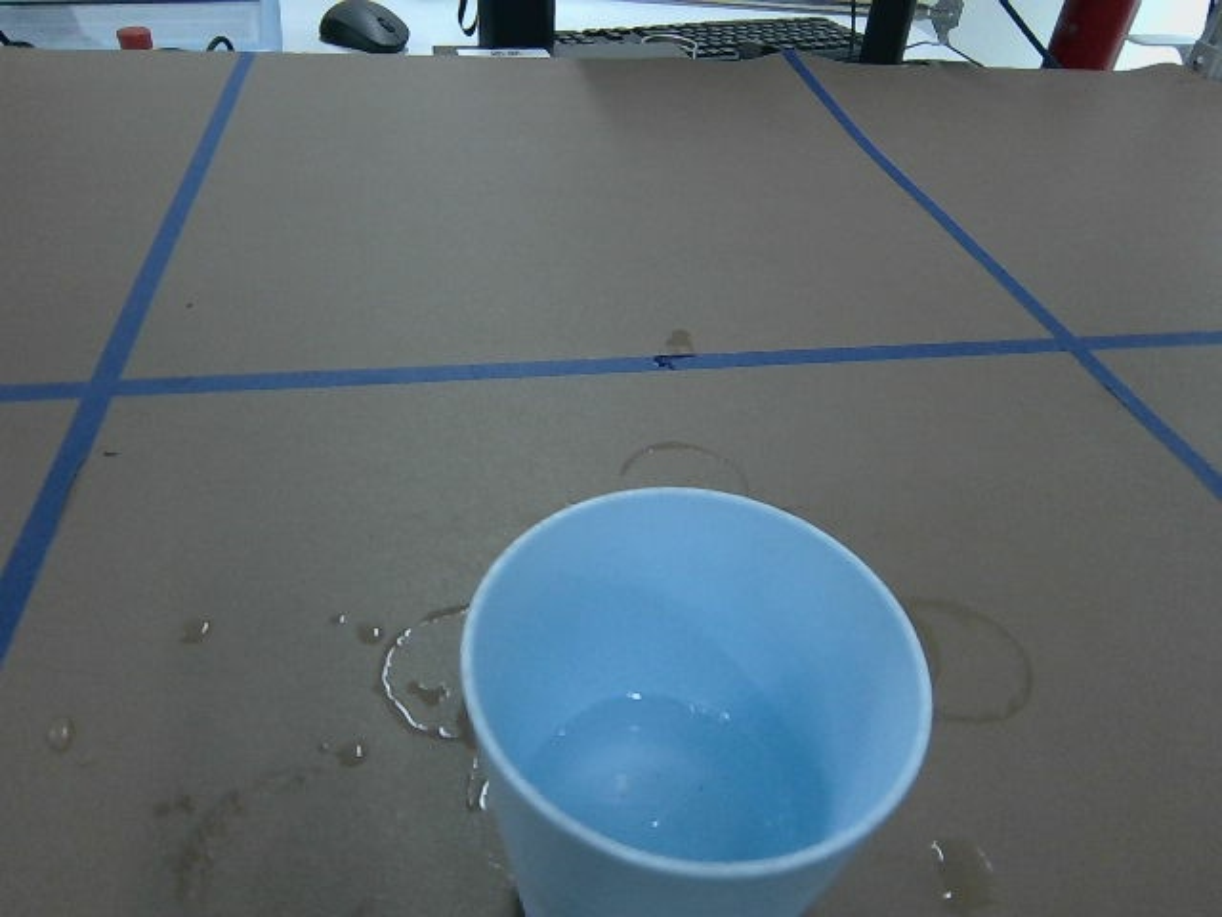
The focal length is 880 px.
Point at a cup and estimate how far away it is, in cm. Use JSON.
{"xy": [697, 682], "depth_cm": 19.8}
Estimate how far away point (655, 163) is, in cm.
51.3
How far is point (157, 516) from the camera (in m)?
0.27
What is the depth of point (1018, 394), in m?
0.36
